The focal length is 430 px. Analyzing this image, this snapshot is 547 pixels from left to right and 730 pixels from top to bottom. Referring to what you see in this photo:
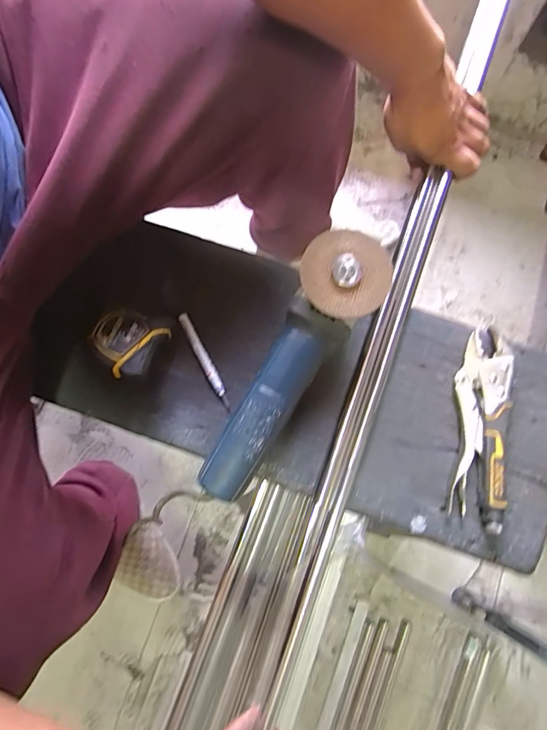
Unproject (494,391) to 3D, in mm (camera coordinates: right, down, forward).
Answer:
(241, 29, 469)

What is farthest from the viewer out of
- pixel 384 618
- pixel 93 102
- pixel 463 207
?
pixel 463 207

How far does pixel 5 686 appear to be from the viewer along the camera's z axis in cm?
31.4

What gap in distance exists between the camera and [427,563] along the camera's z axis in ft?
2.677

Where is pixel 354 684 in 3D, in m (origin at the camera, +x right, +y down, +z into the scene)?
(0.145, 0.571, 0.770)

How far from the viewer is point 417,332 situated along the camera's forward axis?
50.7 centimetres

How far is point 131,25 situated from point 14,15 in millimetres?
86

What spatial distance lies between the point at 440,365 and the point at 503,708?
26.53 inches

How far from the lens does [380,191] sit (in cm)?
96.7

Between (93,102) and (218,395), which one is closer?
(93,102)

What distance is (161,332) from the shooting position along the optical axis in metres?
0.467

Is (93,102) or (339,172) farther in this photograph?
(339,172)

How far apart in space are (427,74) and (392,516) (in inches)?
17.80

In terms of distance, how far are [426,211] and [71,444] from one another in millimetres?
771

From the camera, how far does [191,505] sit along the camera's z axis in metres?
0.838

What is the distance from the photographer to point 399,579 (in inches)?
31.95

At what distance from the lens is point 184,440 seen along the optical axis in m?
0.482

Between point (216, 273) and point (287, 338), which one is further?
point (216, 273)

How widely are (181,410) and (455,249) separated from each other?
0.722 m

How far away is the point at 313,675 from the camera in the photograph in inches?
31.65

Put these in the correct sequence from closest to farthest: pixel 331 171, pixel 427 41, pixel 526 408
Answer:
pixel 427 41 < pixel 526 408 < pixel 331 171

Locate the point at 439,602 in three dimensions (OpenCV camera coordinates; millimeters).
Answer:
(309, 442, 803)

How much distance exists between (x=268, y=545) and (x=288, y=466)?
16.86 inches
